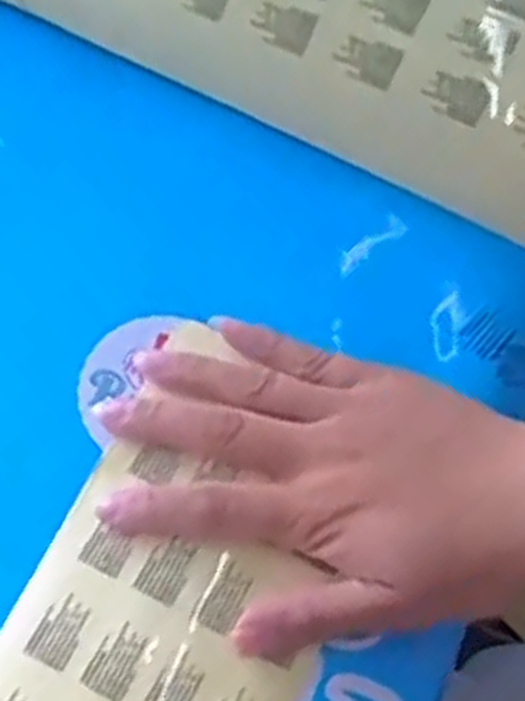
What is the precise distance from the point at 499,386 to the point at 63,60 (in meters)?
0.239

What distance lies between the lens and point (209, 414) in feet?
1.184

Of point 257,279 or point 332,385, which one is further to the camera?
point 257,279

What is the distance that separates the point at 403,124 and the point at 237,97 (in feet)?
0.242

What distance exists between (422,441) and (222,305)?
118mm

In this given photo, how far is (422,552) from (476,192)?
15.8 cm

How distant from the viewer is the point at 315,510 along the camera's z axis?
1.116 ft

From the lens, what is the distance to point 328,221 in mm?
437

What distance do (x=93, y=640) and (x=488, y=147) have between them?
0.239 m

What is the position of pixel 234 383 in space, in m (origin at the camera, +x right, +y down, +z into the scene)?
(-0.011, 0.012, 0.372)

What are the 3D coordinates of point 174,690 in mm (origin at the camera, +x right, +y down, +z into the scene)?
(-30, 116, 337)

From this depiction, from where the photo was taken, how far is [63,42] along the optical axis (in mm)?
455

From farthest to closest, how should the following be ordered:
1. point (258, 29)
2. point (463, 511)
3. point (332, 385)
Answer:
point (258, 29) → point (332, 385) → point (463, 511)

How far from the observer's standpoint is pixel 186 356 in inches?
14.93

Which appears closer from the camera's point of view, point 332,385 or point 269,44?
point 332,385

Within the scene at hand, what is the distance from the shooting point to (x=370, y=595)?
13.17 inches

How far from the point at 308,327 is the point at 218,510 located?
0.113 meters

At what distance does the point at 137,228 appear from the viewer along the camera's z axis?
1.437ft

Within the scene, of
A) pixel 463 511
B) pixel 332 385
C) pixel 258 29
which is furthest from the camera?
pixel 258 29

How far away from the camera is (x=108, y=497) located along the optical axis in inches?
14.21

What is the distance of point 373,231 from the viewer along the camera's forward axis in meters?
0.433

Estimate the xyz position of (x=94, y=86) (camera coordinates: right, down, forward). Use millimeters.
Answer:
(-75, -118, 448)
